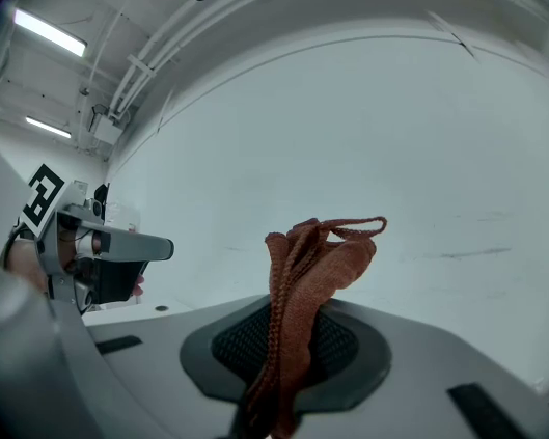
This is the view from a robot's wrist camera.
Looking through the camera, the surface at x=277, y=332 is about 0.075 meters away.
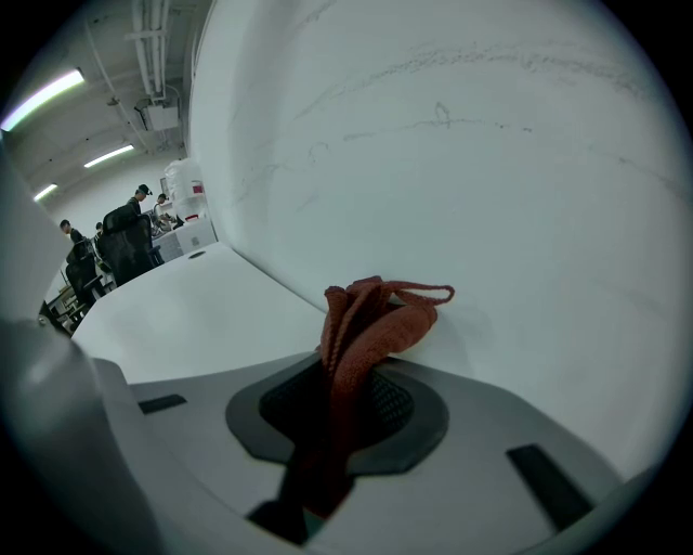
Looking through the camera, the surface at x=416, y=358 is about 0.126 meters away.
